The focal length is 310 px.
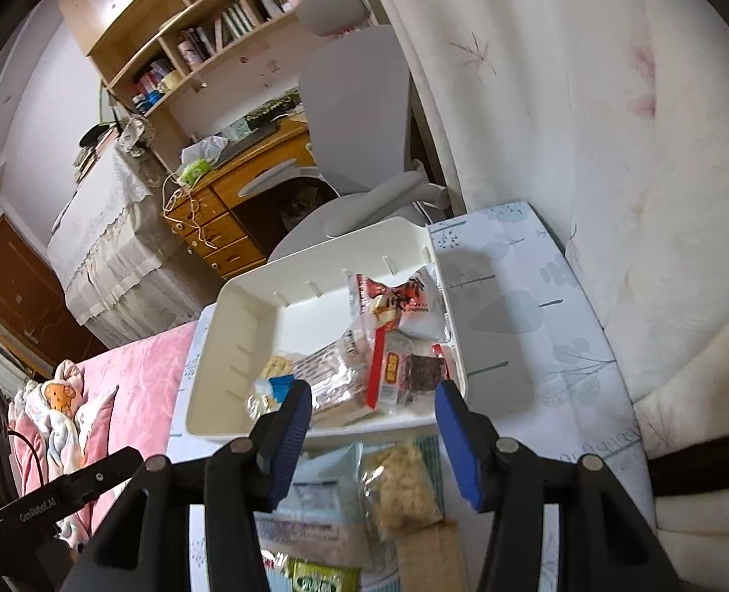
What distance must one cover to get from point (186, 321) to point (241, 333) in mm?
1508

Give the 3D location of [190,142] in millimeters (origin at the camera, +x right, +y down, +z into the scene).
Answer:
(-1005, -892, 1377)

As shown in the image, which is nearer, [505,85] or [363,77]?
[505,85]

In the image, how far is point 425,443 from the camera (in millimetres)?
269

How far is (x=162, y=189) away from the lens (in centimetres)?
118.5

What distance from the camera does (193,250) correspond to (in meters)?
1.413

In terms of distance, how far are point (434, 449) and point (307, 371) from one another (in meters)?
0.153

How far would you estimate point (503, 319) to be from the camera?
0.317 m

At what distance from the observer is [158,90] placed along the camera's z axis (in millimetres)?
970

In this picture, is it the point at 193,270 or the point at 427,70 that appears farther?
the point at 193,270

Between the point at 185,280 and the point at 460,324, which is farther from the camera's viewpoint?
the point at 185,280

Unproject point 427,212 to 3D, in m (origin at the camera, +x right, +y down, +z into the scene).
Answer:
(0.157, -0.209, 0.730)

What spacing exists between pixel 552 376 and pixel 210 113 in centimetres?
182.4

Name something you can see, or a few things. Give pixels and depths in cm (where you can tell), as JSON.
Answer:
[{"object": "puffed-rice bar", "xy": [404, 482], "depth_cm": 22.3}, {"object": "white padded wall", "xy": [619, 165]}, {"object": "brown bar", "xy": [332, 373], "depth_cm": 29.2}, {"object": "green sweet", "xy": [322, 581]}, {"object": "pale blue tree-print cloth", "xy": [520, 314], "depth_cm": 31.2}, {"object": "white plastic bin", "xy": [238, 324], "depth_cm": 43.4}]

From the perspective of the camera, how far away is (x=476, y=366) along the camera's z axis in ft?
0.977

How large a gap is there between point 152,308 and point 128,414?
3.342 feet

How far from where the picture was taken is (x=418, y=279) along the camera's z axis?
327 mm

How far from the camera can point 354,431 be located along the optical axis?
0.221 m
